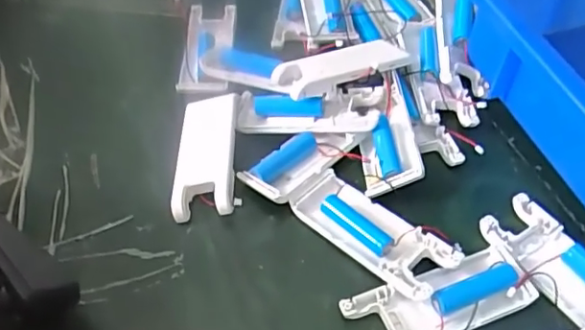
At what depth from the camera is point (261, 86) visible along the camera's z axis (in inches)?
16.32

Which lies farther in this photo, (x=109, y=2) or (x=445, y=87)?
(x=109, y=2)

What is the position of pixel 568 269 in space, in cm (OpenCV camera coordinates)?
(16.2, 6.1, 33.2)

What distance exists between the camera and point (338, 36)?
445mm

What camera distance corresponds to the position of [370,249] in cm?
33.5

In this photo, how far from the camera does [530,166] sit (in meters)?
0.39

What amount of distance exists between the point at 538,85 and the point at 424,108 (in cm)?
7.6

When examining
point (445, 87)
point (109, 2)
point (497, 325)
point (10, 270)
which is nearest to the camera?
point (10, 270)

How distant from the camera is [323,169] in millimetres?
374

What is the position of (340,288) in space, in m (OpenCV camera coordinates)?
(0.028, 0.072, 0.330)

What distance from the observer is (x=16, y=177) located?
1.276 feet

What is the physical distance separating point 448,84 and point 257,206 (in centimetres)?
16.4

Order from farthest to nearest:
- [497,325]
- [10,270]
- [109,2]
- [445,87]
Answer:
1. [109,2]
2. [445,87]
3. [497,325]
4. [10,270]

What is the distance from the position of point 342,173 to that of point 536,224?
12.6 cm

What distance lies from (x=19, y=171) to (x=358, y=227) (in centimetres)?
23.7

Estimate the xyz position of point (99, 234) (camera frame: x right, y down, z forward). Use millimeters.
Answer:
(-122, 44, 357)

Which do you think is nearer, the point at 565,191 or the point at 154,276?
the point at 154,276

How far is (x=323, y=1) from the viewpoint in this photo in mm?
492

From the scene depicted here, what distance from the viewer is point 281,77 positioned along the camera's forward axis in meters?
0.40

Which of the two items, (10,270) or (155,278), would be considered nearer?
(10,270)

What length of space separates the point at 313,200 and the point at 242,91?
4.23 inches

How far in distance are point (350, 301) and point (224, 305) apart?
7.4 centimetres

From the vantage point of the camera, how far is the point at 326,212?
0.35 meters
